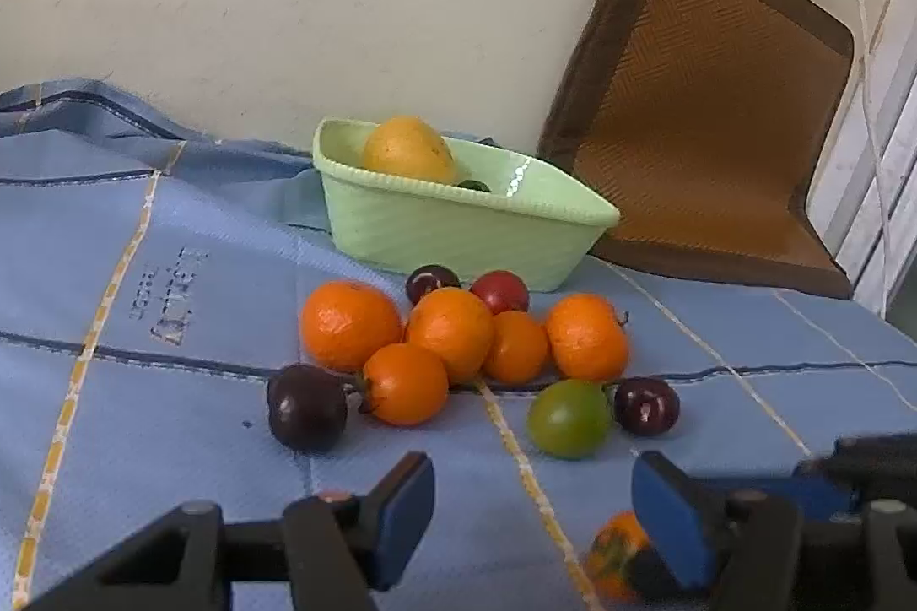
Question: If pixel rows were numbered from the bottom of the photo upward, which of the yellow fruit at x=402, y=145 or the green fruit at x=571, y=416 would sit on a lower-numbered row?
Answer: The green fruit

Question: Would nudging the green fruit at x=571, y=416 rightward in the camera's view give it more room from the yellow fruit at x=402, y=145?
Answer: Yes

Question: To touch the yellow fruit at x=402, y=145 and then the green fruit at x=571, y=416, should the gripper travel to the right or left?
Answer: Right

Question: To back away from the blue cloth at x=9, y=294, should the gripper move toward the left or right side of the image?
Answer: Right

